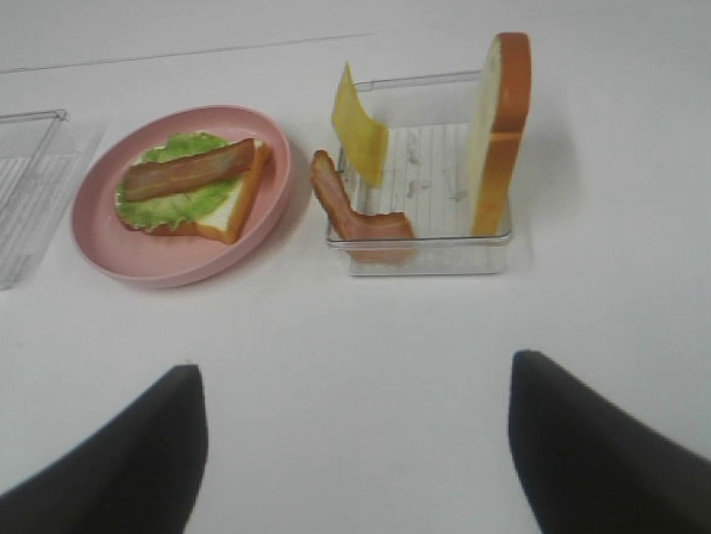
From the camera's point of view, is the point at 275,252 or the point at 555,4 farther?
the point at 555,4

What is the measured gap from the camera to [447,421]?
0.386 metres

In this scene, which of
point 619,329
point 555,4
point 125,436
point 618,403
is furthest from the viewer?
point 555,4

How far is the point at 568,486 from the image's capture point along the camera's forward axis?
0.096 meters

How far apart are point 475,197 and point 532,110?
0.157 meters

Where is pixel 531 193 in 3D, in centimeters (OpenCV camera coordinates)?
(14.2, -5.9, 48.2)

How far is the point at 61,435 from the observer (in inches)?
17.08

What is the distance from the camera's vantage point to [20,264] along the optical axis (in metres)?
0.544

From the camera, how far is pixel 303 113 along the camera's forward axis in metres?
0.594

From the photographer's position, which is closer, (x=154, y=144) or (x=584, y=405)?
(x=584, y=405)

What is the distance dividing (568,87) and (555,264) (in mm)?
200

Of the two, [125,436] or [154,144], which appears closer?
[125,436]

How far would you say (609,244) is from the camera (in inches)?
17.35

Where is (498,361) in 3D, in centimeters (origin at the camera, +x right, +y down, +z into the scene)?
(9.5, 6.3, 40.3)

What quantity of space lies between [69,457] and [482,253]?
369 millimetres

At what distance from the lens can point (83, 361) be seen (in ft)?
1.532

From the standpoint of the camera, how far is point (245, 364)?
0.438 metres

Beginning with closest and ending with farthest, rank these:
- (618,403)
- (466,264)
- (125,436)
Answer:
(125,436) < (618,403) < (466,264)

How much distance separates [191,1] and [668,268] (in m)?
0.652

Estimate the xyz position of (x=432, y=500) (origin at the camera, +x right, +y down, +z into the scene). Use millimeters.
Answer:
(46, 137, 361)

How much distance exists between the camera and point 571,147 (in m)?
0.504

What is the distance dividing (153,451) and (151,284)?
1.323 ft

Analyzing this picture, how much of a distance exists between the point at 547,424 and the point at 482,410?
294 millimetres
